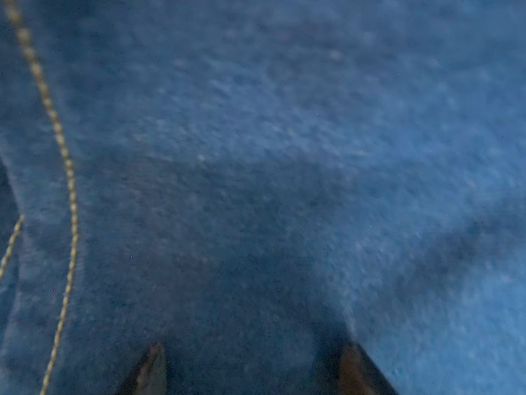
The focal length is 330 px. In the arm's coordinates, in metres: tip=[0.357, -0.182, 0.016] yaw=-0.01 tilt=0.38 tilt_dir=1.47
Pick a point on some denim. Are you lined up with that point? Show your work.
Denim: at (285, 184)
Going straight down, the gripper lands at: (253, 365)
Offset right in the image: about 0.008 m
Offset up in the image: about 0.050 m
Image right, in the arm's axes = (cos(yaw), sin(yaw)) = (cos(-0.01), sin(-0.01)) = (1.000, -0.010)
Image up, in the arm's axes = (-sin(yaw), cos(yaw)) = (0.010, 1.000)
Move = offset right * image right + offset up * image up = 0.008 * (1.000, -0.010) + 0.050 * (0.010, 1.000) = (0.009, 0.050) m
New position = tip + move = (0.357, -0.182) + (0.009, 0.050) = (0.366, -0.132) m
Distance to move = sqrt(0.009^2 + 0.050^2) = 0.051 m
Lined up (within 0.02 m)? 0.051 >= 0.02, so no
